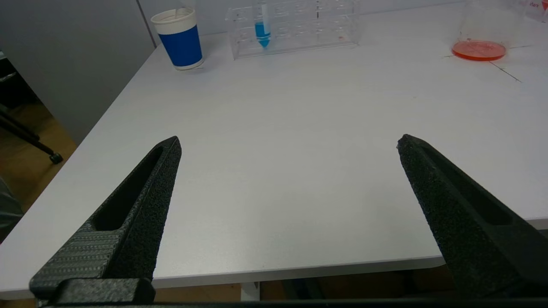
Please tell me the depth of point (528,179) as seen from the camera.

245 mm

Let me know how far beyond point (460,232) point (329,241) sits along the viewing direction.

149 mm

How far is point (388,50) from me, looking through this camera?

467 mm

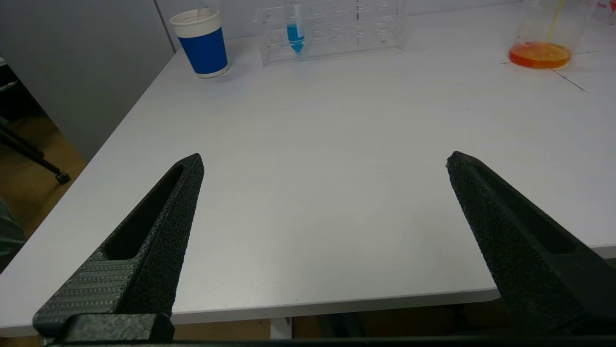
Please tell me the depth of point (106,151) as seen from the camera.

392 mm

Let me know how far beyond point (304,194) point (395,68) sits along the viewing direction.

162 mm

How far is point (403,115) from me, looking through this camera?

364 mm

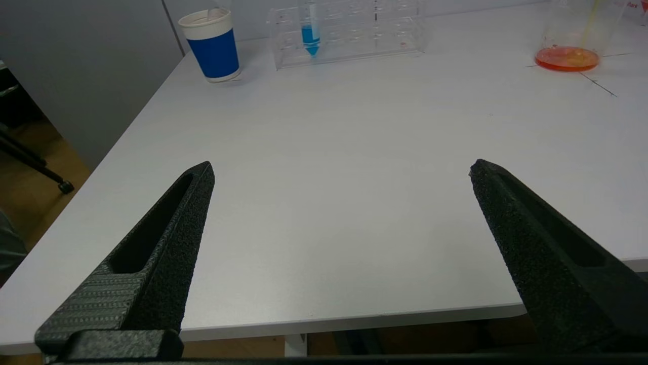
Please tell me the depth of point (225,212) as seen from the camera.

302 mm

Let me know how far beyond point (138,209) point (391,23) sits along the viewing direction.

255 mm

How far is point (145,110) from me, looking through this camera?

477 mm

